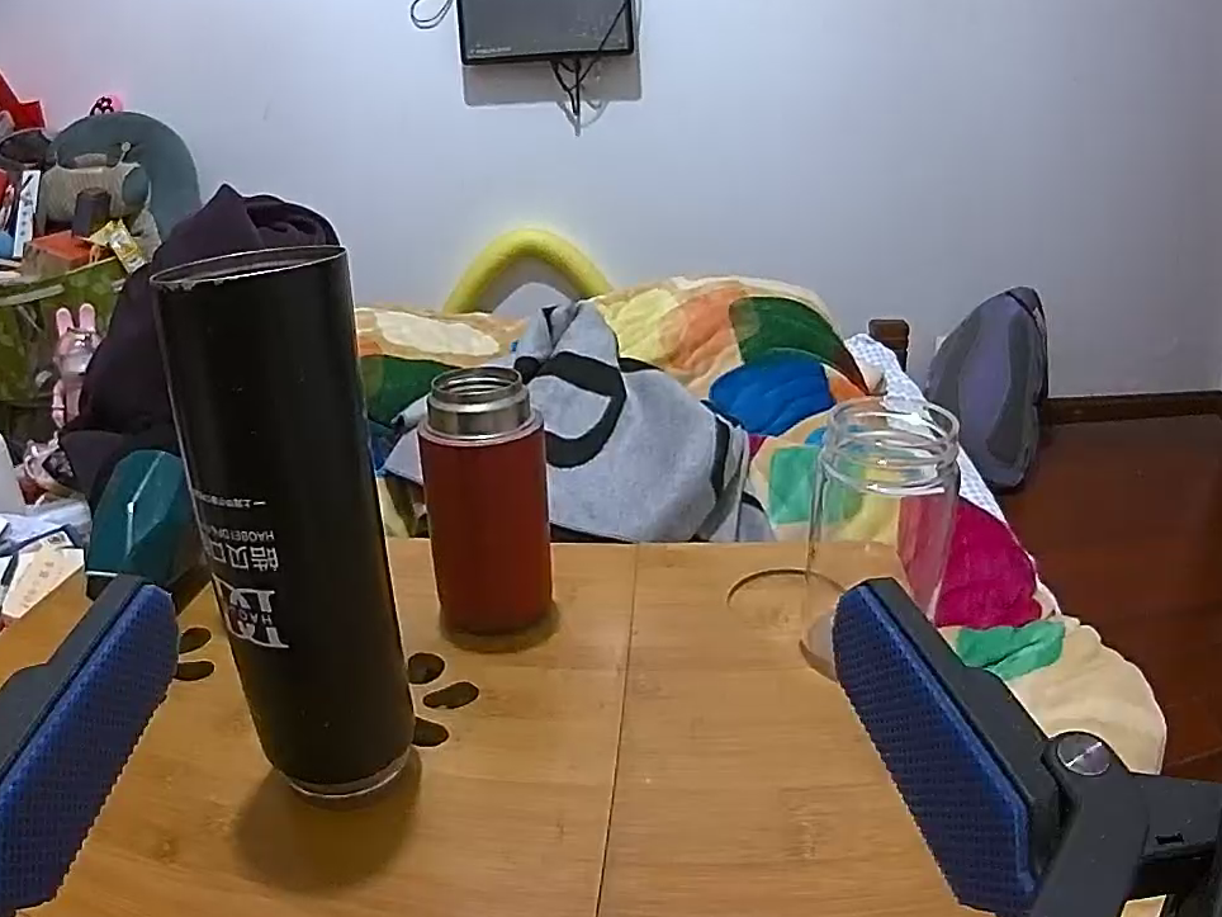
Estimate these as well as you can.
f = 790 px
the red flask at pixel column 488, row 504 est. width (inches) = 2
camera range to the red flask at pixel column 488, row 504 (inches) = 14
